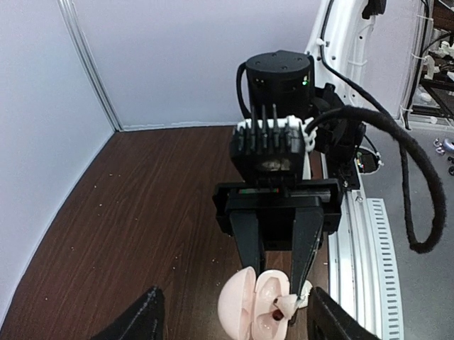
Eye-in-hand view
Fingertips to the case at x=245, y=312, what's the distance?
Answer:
Approx. 3.7 cm
